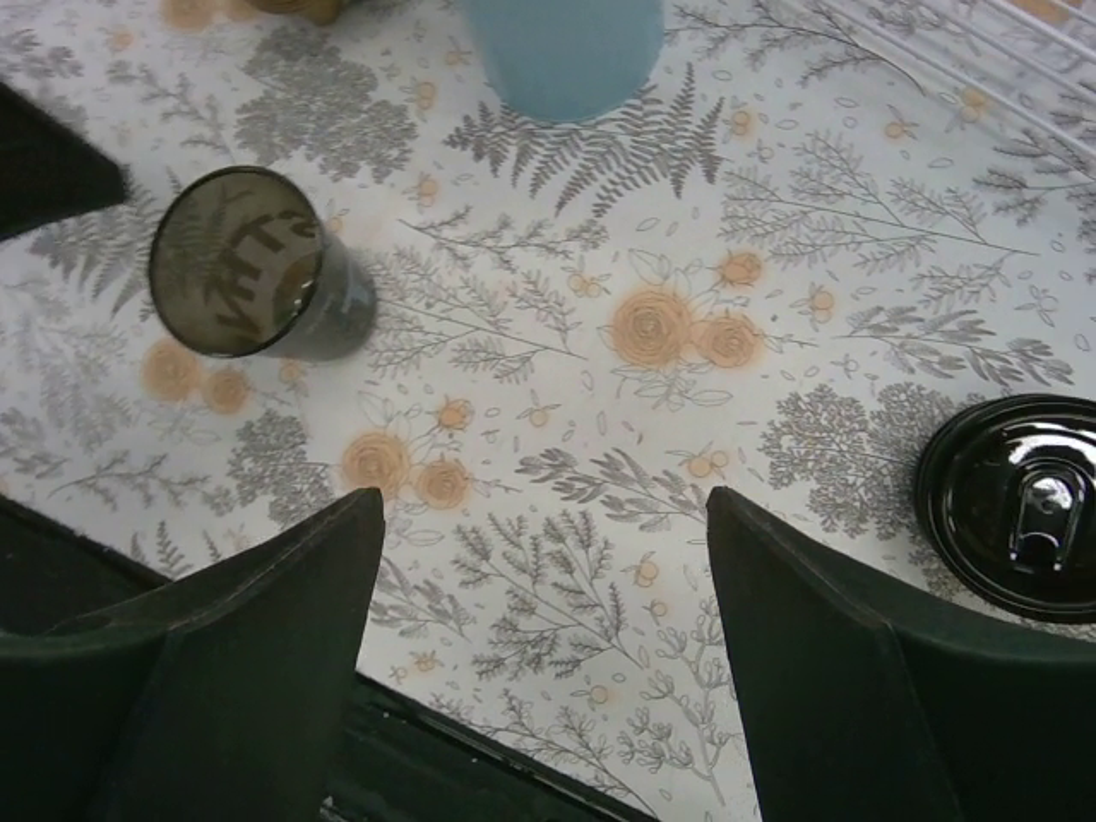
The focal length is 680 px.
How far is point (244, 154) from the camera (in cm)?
41.2
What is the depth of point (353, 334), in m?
0.366
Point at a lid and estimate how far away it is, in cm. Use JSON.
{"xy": [1006, 475], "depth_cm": 28.9}
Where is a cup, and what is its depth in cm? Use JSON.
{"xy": [565, 60], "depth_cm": 32.8}
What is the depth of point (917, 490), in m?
0.317
